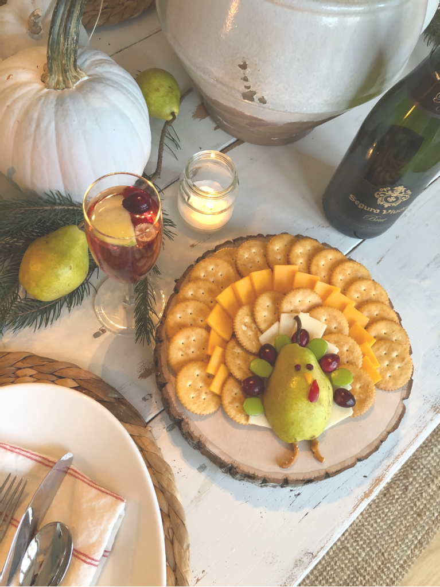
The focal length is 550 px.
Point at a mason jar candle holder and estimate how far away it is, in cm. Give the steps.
Position in the image: (207, 191)
Edge pixels: (202, 232), (214, 151)
Size in pixels = sqrt((214 - 202)^2 + (232 - 151)^2) = 82 px
Physical size ≈ 8.2 cm
Depth = focal length * physical size / size in pixels = 550 * 8.2 / 82 = 55.0 cm
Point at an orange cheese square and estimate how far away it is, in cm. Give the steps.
Position in the image: (221, 322)
Edge pixels: (213, 307), (229, 339)
Size in pixels = sqrt((229 - 213)^2 + (339 - 307)^2) = 36 px
Physical size ≈ 3.2 cm
Depth = focal length * physical size / size in pixels = 550 * 3.2 / 36 = 48.9 cm
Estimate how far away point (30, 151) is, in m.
0.477
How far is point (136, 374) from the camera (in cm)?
52.0
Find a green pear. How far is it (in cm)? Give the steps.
Position in the image: (295, 396)
Edge pixels: (294, 342), (298, 440)
Size in pixels = sqrt((298 - 294)^2 + (440 - 342)^2) = 98 px
Physical size ≈ 8.0 cm
Depth = focal length * physical size / size in pixels = 550 * 8.0 / 98 = 44.9 cm
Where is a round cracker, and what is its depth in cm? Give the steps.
Position in the image: (197, 388)
Edge pixels: (186, 363), (206, 413)
Size in pixels = sqrt((206 - 186)^2 + (413 - 363)^2) = 54 px
Physical size ≈ 4.7 cm
Depth = focal length * physical size / size in pixels = 550 * 4.7 / 54 = 47.9 cm
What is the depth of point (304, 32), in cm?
41.1
